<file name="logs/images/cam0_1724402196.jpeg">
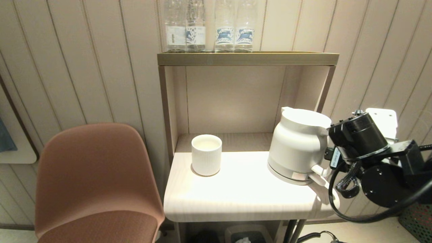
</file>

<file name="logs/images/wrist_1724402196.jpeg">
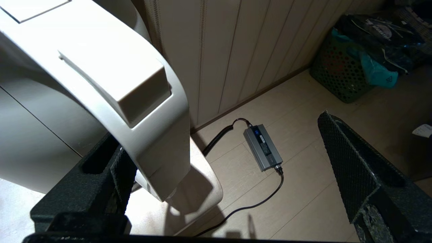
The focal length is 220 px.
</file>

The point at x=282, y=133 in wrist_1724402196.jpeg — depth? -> It's roughly 1.162 meters from the lens.
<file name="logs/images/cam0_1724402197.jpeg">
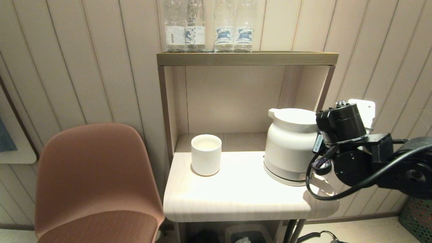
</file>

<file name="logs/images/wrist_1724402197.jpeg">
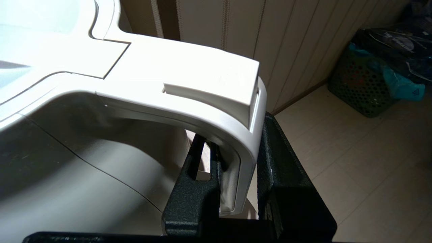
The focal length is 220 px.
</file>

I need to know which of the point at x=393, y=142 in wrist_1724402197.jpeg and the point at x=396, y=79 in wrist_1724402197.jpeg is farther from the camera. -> The point at x=393, y=142 in wrist_1724402197.jpeg is the farther one.
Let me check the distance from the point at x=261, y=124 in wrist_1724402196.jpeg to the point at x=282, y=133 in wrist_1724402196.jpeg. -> About 0.121 meters.
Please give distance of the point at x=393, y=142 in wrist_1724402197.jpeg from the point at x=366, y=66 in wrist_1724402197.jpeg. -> Just about 0.462 meters.
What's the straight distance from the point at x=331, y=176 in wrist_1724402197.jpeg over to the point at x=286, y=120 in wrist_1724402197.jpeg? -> About 0.360 meters, straight-line.
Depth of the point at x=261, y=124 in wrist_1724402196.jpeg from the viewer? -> I'd estimate 1.178 meters.
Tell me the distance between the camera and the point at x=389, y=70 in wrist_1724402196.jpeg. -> Estimated at 0.965 meters.
